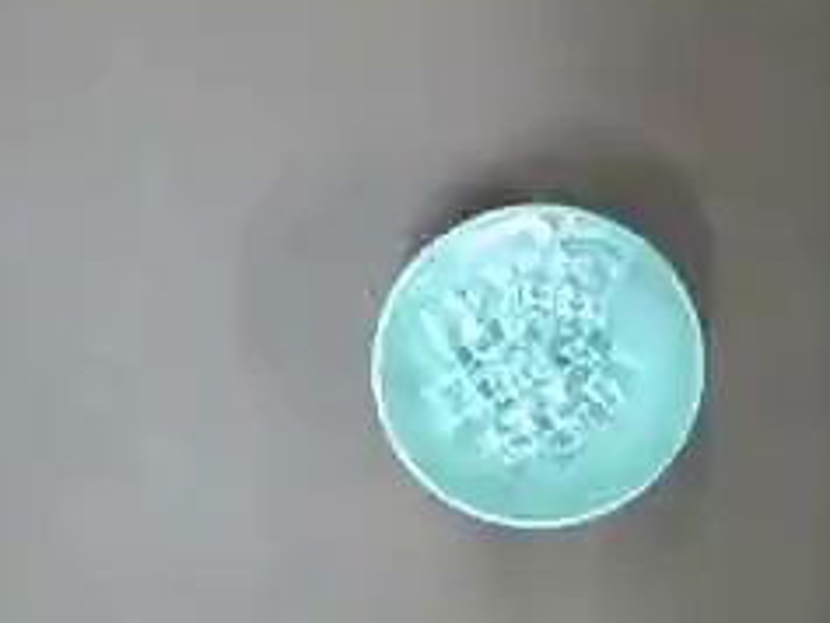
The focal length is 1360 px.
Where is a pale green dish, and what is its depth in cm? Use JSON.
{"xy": [541, 355], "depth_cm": 59.4}
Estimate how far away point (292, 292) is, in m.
0.61
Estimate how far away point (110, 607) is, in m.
0.62
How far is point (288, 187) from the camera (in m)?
0.60
